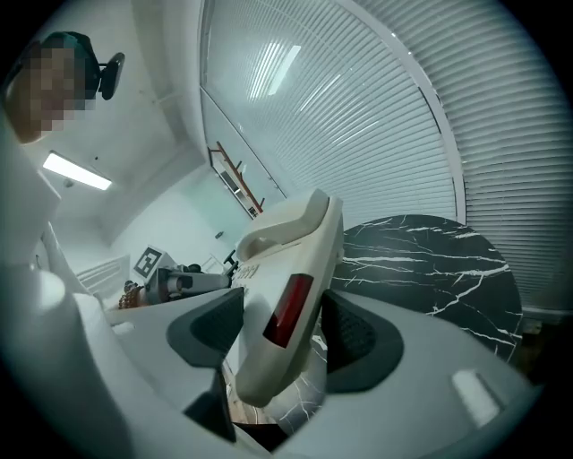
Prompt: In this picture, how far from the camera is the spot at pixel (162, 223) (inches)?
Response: 95.1 in

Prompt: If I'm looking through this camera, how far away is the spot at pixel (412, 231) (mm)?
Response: 413 mm

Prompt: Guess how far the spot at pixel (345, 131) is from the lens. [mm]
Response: 484 mm

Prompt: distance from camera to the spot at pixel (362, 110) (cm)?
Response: 37.9 cm

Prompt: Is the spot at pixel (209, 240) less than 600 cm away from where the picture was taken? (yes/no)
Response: yes

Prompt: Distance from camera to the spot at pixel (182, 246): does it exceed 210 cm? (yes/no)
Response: yes

